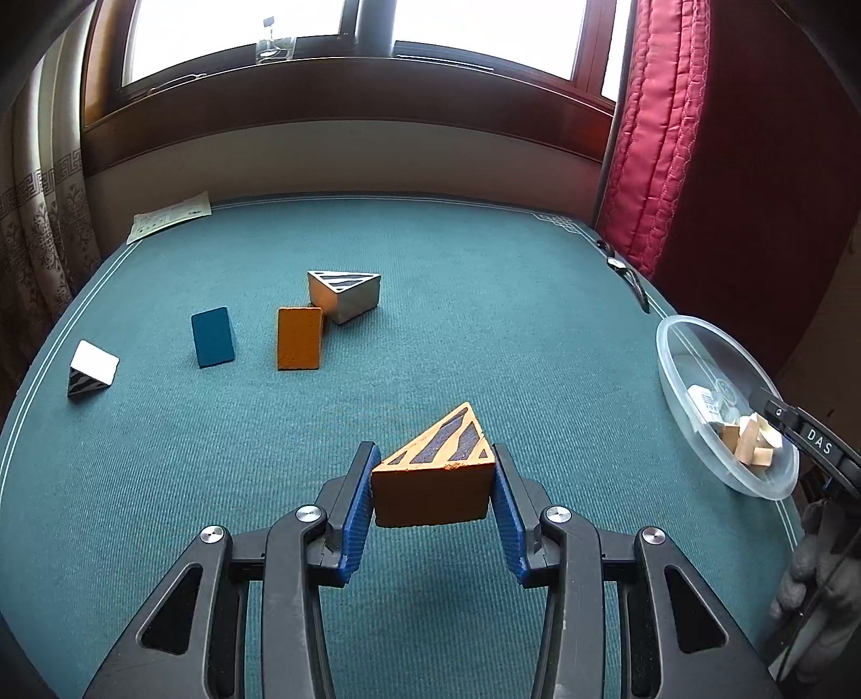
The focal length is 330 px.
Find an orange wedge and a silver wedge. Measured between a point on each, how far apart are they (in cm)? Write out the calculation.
Orange wedge: at (431, 495), depth ≈ 10.4 cm
Silver wedge: at (345, 296), depth ≈ 23.2 cm
Difference across the image ≈ 11.2 cm
Depth difference = 23.2 - 10.4 = 12.8 cm
Distance = √(difference across the image² + depth difference²) = √(11.2² + 12.8²) = 17.0 cm
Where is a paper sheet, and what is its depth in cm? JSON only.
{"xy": [170, 215], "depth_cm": 35.5}
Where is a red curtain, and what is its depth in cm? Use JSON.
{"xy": [662, 135], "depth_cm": 31.3}
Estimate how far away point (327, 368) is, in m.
0.21
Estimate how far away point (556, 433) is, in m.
0.20
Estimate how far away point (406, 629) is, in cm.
11.4
